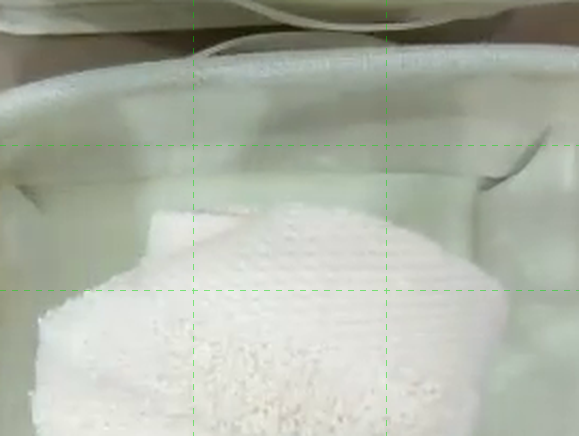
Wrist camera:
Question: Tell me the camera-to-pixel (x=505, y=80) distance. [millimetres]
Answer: About 202 millimeters

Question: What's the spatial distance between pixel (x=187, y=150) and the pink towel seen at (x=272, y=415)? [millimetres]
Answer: About 166 millimeters

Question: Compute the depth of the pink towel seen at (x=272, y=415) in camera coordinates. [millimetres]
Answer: About 96 millimeters

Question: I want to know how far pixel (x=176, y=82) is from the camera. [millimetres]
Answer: About 168 millimeters

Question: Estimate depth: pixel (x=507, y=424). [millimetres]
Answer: About 315 millimeters

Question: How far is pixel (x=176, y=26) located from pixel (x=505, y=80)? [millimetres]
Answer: About 124 millimeters

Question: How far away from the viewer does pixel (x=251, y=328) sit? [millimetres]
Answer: About 99 millimeters

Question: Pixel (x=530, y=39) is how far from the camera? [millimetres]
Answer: About 317 millimeters

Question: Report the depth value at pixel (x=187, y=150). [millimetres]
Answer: About 252 millimeters

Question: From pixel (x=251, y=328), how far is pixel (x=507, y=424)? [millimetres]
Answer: About 249 millimeters

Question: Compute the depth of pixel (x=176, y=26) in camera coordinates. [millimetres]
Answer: About 271 millimeters

